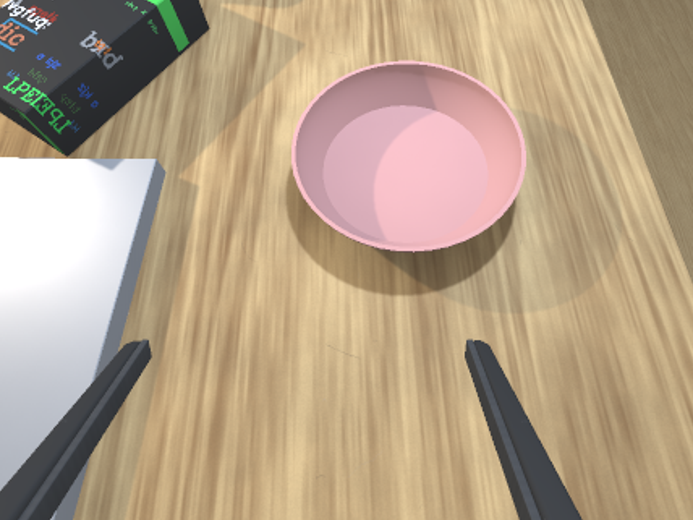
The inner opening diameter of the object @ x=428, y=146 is 11.7 cm.
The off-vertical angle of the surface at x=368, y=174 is 90 deg.
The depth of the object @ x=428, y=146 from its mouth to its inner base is 2.2 cm.
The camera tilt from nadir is 23 deg.
